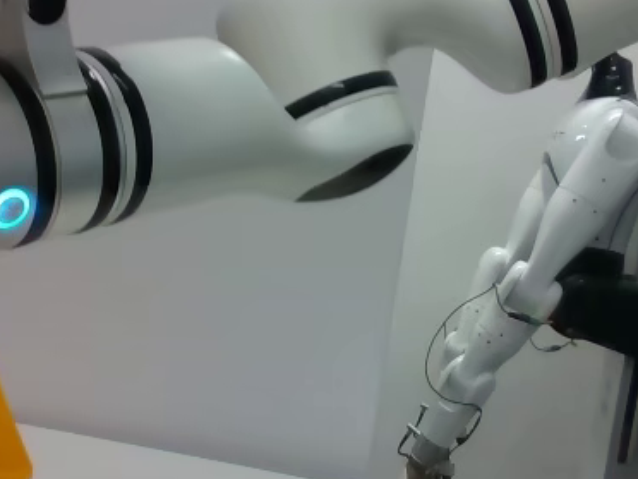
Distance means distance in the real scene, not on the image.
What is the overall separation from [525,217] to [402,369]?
0.598 m

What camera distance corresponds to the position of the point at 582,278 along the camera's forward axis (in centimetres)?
207.9

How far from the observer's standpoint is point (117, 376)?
0.827m

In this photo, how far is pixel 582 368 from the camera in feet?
8.408

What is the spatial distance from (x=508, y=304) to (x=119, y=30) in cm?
135.9

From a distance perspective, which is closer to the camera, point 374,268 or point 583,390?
point 374,268

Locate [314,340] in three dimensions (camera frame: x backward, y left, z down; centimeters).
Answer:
(-82.2, 0.3, 8.0)

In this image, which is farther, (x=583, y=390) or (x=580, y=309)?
(x=583, y=390)

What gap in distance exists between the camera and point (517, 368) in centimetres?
259.3

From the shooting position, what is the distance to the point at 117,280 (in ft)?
2.697

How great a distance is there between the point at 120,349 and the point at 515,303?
1311 mm

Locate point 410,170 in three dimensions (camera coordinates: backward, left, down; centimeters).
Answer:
(-80.9, -7.0, -5.3)

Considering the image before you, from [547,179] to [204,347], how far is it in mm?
1499

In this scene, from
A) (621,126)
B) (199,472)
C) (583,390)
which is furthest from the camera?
(583,390)

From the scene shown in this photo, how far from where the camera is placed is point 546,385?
2.582 metres

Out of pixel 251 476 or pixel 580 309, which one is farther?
pixel 580 309

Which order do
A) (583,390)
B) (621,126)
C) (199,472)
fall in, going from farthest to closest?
(583,390)
(621,126)
(199,472)

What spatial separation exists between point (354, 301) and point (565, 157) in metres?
1.413

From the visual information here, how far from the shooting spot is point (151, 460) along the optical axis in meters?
0.768

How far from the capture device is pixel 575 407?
2572 millimetres

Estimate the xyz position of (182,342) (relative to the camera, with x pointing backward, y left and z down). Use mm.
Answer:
(-824, 108, 82)

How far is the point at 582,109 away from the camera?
2.151 meters

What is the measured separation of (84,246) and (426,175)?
6.085 ft
